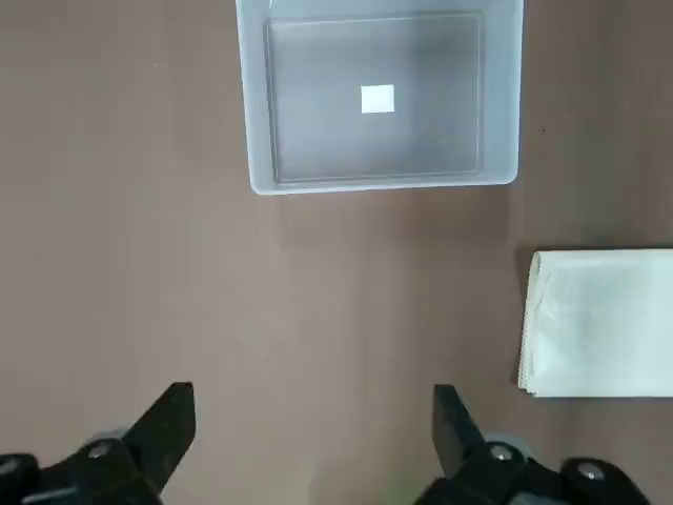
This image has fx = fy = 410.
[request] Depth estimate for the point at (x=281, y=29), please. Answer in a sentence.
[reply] The distance between the lens and the point at (x=281, y=29) is 554 millimeters.
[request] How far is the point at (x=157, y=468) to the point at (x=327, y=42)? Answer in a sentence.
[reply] The point at (x=327, y=42) lies at a distance from the point at (x=157, y=468) of about 568 millimeters.
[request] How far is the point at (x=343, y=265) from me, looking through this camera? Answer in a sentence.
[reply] The distance from the camera to the point at (x=343, y=265) is 609 millimeters.
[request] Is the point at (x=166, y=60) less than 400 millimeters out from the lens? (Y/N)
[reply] N.
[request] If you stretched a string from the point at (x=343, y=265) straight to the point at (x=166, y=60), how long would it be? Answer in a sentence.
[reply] The point at (x=343, y=265) and the point at (x=166, y=60) are 380 millimeters apart.
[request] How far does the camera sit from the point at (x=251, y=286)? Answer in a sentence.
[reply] The point at (x=251, y=286) appears at a camera distance of 616 millimeters.
